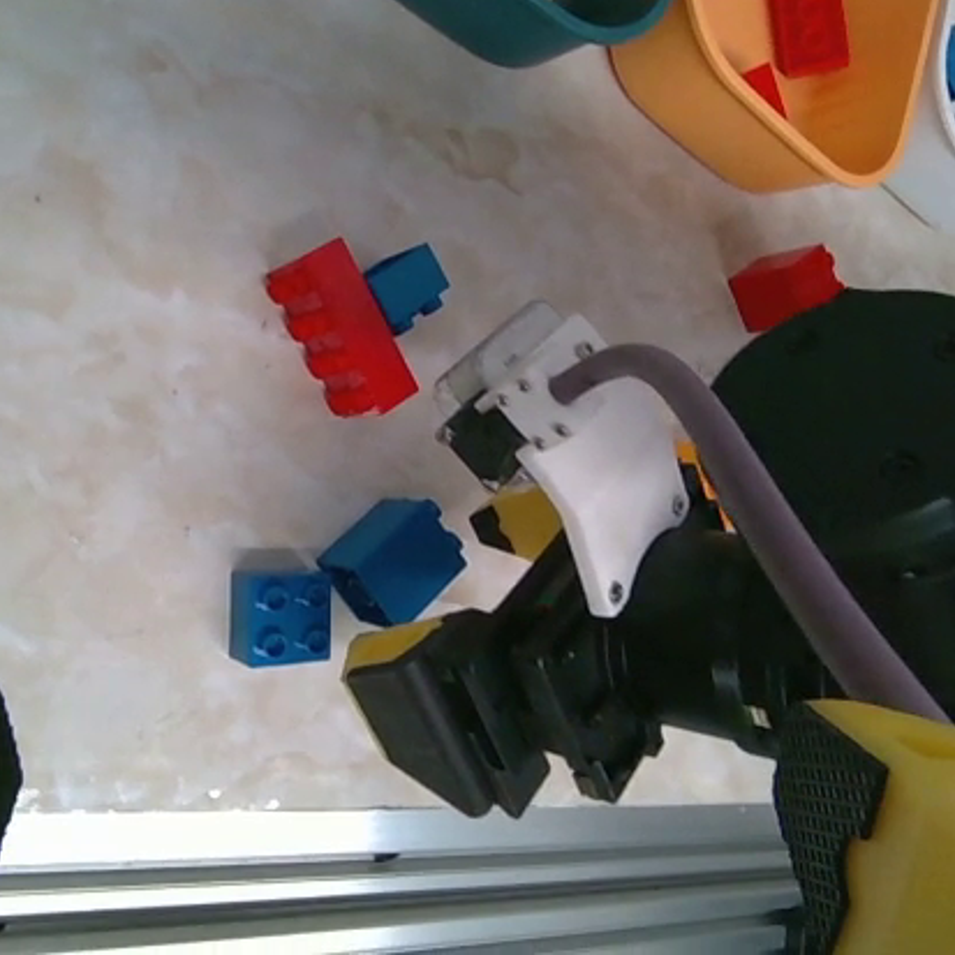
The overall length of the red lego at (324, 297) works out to 6cm.
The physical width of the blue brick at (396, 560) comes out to 5cm.
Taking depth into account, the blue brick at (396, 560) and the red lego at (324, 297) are 10cm apart.
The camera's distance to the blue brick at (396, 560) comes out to 33cm.
